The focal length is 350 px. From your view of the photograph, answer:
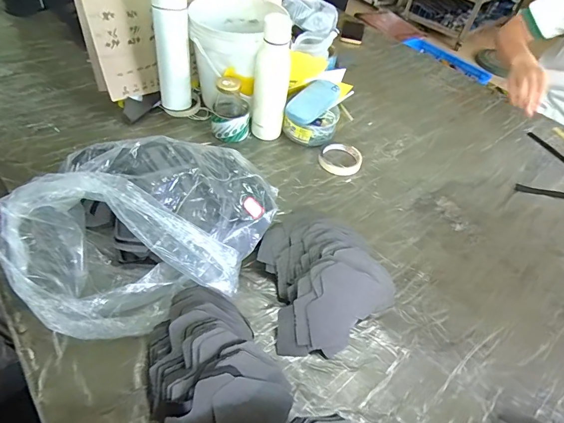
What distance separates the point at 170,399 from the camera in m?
0.37

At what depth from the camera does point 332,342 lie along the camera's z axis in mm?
476

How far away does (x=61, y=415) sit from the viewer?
1.268 feet

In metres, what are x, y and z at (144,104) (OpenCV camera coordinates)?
(-0.316, -0.248, 0.799)

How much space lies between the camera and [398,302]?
539mm

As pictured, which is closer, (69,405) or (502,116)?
(69,405)

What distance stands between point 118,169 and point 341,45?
0.90 meters

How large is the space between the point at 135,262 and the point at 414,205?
0.51 metres

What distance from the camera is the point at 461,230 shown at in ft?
2.13

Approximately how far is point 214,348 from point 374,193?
44.3 cm

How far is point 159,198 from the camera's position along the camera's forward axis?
1.412 feet

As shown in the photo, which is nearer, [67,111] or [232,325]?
[232,325]

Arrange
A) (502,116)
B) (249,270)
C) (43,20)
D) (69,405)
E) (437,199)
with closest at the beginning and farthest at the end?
(69,405), (249,270), (437,199), (502,116), (43,20)

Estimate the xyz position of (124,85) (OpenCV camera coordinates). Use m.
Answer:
(-0.342, -0.275, 0.753)

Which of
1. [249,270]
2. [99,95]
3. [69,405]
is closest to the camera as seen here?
[69,405]

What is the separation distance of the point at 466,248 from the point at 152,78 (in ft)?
2.44

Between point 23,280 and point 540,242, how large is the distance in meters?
0.82

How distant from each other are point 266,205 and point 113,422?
0.32 metres

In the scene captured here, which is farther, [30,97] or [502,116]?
[502,116]

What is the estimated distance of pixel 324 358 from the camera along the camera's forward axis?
1.544 ft

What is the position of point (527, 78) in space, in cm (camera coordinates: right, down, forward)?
(52.9, -28.8, 74.6)

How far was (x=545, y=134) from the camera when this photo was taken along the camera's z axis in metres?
0.86

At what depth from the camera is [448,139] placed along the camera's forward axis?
2.713 feet
